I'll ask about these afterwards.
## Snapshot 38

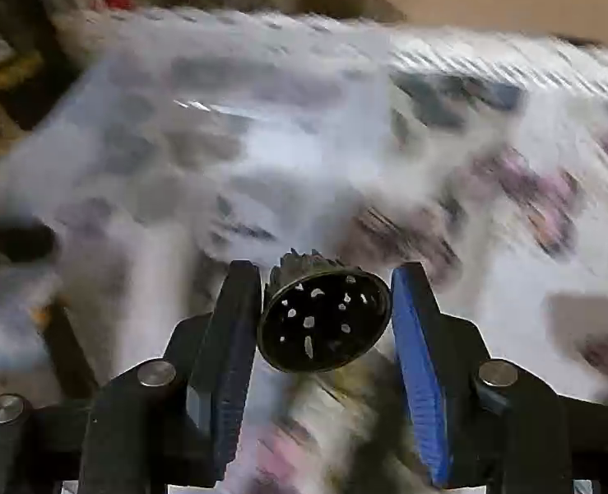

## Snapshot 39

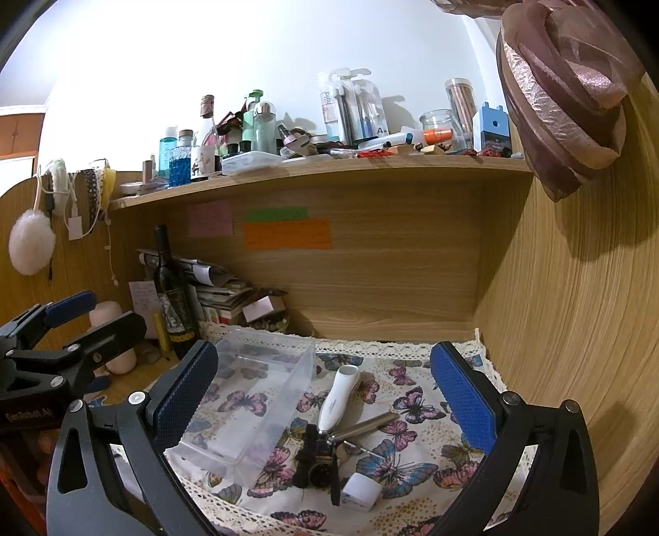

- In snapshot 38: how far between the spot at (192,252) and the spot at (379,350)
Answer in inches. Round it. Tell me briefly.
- Close to 4 inches.
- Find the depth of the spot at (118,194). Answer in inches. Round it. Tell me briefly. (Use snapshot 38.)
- I'd estimate 12 inches.
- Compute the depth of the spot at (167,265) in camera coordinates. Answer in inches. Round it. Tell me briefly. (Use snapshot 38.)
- Maybe 9 inches.
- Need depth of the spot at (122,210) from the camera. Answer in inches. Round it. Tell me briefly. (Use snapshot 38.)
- Roughly 12 inches.
